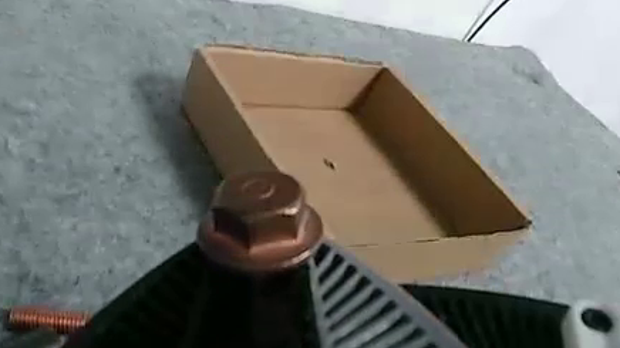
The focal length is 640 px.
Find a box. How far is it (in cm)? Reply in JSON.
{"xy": [400, 193], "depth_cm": 40.2}
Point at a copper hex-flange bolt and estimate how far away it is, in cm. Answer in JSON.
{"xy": [258, 226], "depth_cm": 10.8}
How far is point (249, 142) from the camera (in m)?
0.317
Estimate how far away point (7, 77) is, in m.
0.339
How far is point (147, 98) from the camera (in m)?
0.375
